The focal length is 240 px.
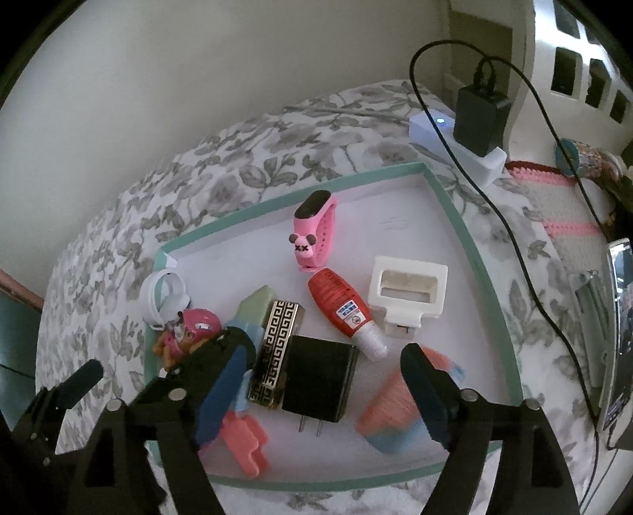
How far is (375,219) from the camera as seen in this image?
0.207m

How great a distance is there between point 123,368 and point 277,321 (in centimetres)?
23.8

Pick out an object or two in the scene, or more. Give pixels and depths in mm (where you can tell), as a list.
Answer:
- white power strip (443,131)
- shallow teal-rimmed tray (422,218): 195 mm
- flowered bed (277,131): 315 mm
- pink-and-white crocheted cloth (554,198)

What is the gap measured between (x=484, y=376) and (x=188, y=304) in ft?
0.870

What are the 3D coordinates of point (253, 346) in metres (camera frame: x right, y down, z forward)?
(-0.047, 0.047, 0.159)

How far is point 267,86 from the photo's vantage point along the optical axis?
34.1 centimetres

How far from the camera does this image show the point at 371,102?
0.985ft

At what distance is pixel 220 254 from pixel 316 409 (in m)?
0.178

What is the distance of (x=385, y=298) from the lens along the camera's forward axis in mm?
153

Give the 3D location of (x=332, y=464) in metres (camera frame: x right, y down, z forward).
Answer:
(0.008, 0.131, 0.136)

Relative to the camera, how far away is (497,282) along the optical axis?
160mm

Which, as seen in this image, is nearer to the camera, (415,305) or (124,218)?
(415,305)

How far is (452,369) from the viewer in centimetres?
12.7

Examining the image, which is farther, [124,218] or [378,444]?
[124,218]

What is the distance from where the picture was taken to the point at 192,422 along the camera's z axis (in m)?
0.061

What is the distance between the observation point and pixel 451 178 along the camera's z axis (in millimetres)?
210

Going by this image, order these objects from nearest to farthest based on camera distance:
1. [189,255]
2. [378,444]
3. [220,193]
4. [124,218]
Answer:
[378,444] < [189,255] < [220,193] < [124,218]

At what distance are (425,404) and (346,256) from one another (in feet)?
0.463
